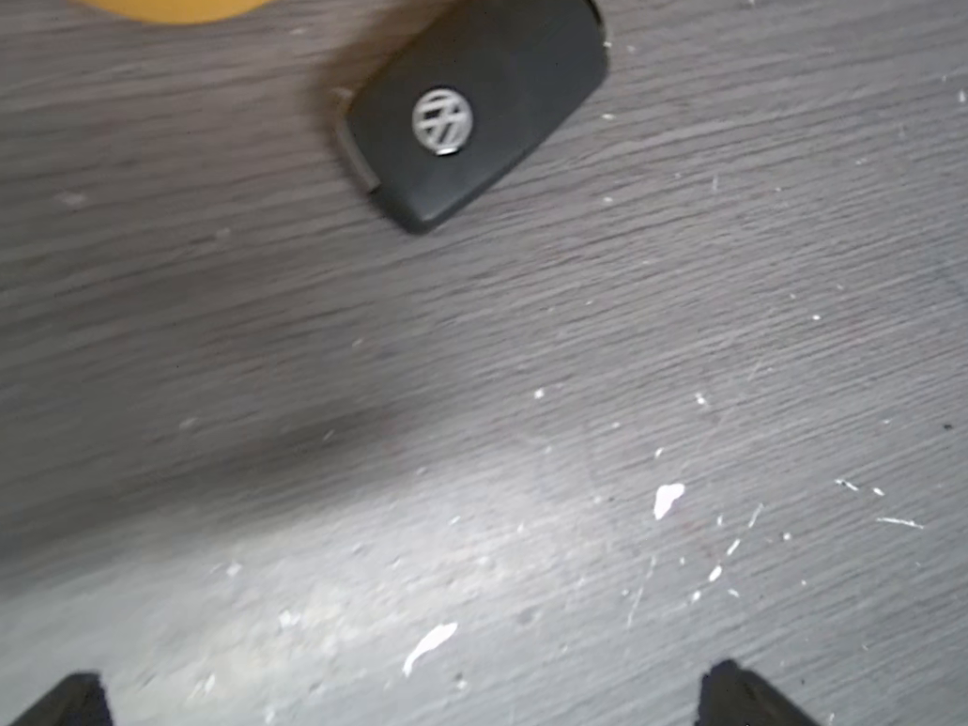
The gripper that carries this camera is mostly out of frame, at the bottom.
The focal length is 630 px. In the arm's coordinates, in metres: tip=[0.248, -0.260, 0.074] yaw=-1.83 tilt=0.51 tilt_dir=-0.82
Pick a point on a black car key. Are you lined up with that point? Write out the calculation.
Black car key: at (498, 71)
Going straight down, the gripper lands at: (326, 570)
Gap right in the picture ≈ 0.033 m
Gap up in the picture ≈ 0.105 m
Picture right, in the arm's axes = (cos(yaw), sin(yaw)) = (cos(-1.83), sin(-1.83)) = (-0.256, -0.967)
Picture up, in the arm's axes = (-sin(yaw), cos(yaw)) = (0.967, -0.256)
Move = gap right × picture right + gap up × picture up = 0.033 × (-0.256, -0.967) + 0.105 × (0.967, -0.256) = (0.093, -0.059) m
Target = tip + move = (0.248, -0.260) + (0.093, -0.059) = (0.341, -0.319) m
Length of the move = √(0.093² + (-0.059)²) = 0.110 m
Lined up (within 0.02 m)? 0.110 ≥ 0.02, so no
